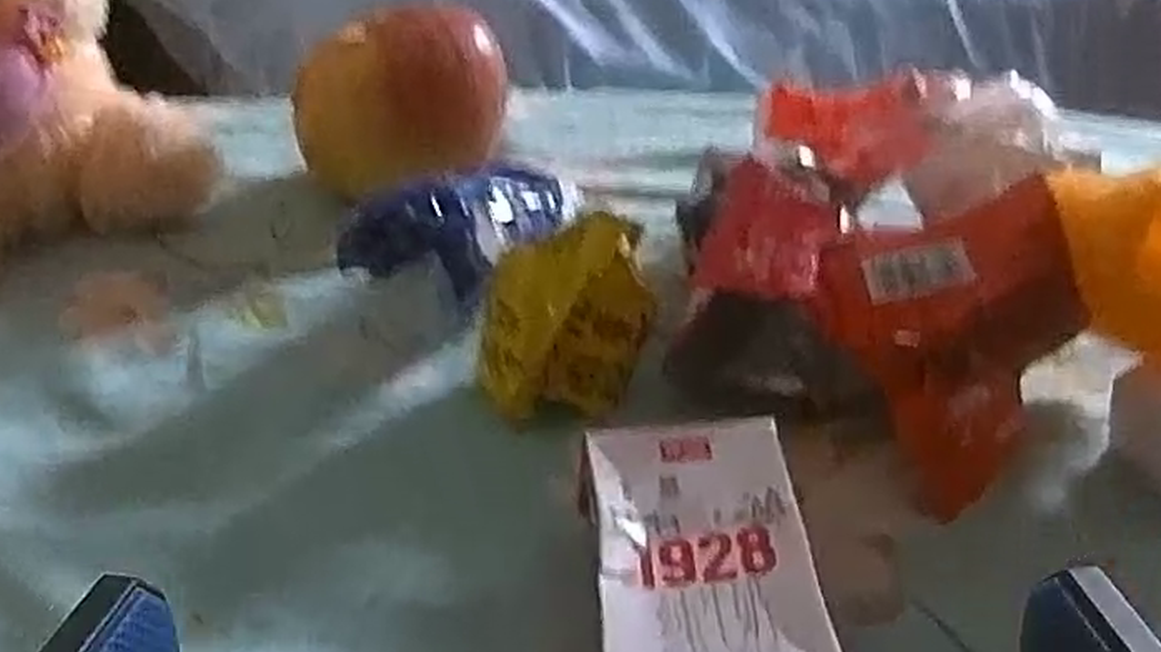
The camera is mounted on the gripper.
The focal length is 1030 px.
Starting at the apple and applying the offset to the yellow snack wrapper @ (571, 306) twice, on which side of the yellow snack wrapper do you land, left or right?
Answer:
Right
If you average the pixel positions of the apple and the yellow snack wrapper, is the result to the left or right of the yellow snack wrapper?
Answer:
Left
